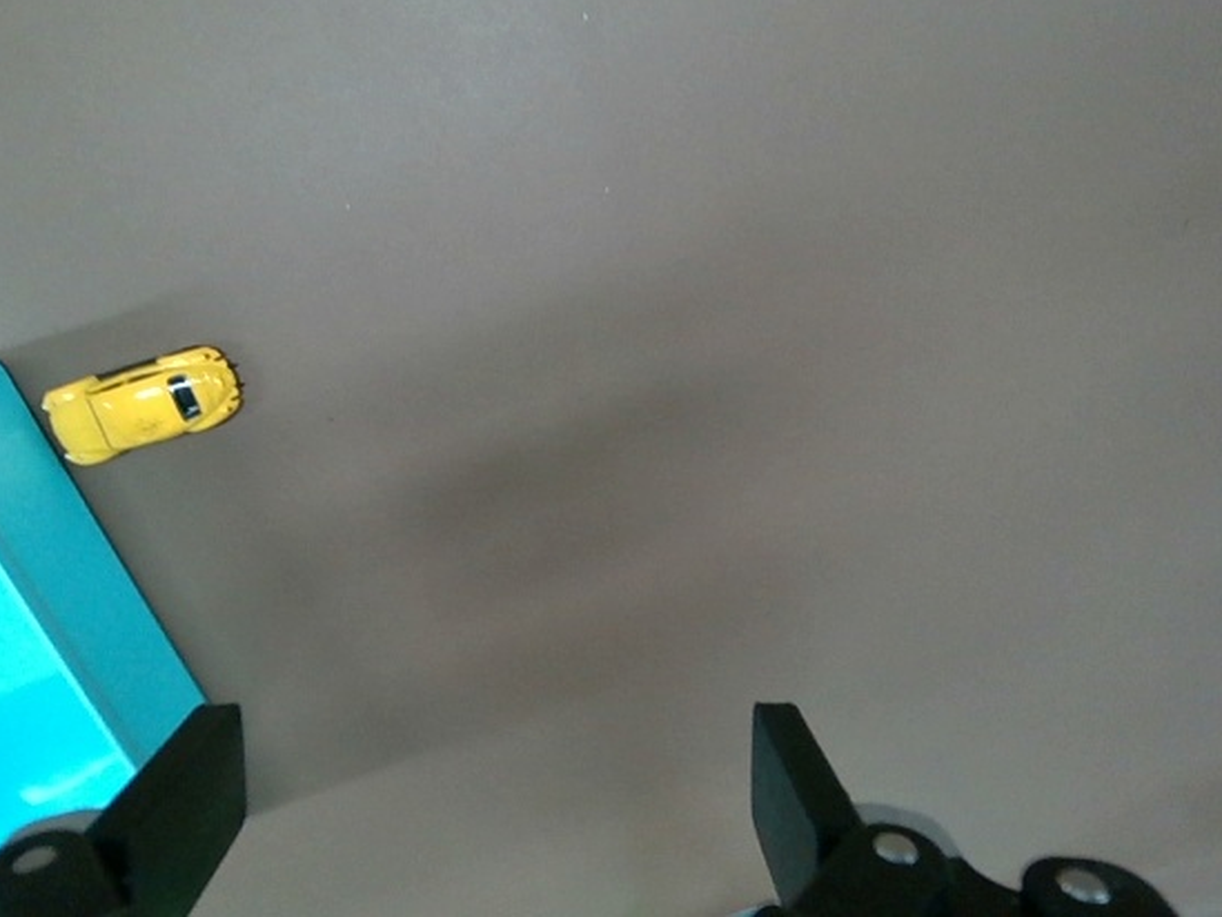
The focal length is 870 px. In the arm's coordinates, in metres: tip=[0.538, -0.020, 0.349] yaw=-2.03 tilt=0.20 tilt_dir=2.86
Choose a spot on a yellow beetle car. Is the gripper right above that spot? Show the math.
Yellow beetle car: pixel (143, 403)
Spot straight below the gripper: (513, 327)
Gap right in the image ≈ -0.205 m
Gap up in the image ≈ -0.029 m
Image right, in the arm's axes = (cos(yaw), sin(yaw)) = (cos(-2.03), sin(-2.03)) = (-0.443, -0.896)
Image up, in the arm's axes = (-sin(yaw), cos(yaw)) = (0.896, -0.443)
Move = gap right * image right + gap up * image up = -0.205 * (-0.443, -0.896) + (-0.029) * (0.896, -0.443) = (0.065, 0.197) m
Target = tip + move = (0.538, -0.020) + (0.065, 0.197) = (0.603, 0.177) m
Distance to move = sqrt(0.065^2 + 0.197^2) = 0.207 m
Lined up (within 0.02 m)? 0.207 >= 0.02, so no
